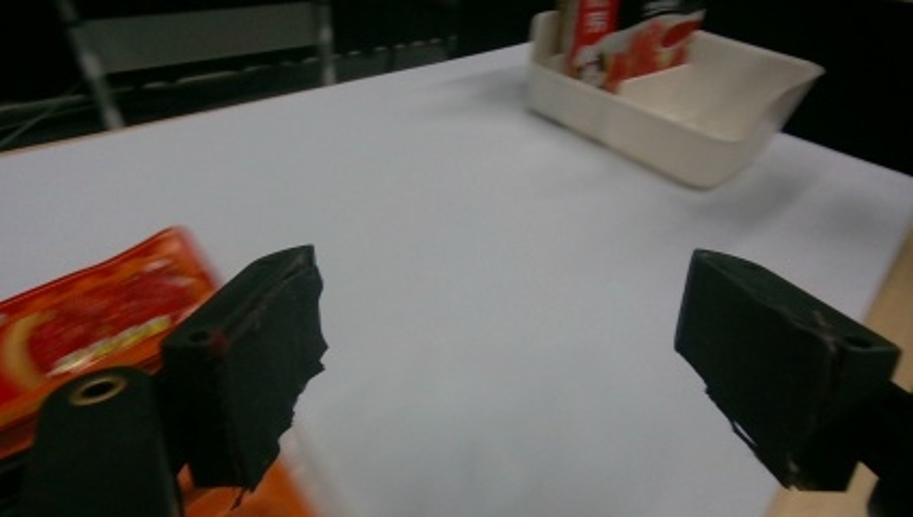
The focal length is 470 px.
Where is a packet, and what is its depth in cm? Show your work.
Pixel: (625, 37)
Opposite edges: (563, 46), (685, 46)
Span in pixels = 685 - 563 = 122 px
Physical span ≈ 12.3 cm
Depth = focal length × physical span / span in pixels = 470 × 12.3 / 122 = 47.4 cm
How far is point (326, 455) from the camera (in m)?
0.202
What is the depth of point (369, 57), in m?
2.485
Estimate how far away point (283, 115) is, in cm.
44.8
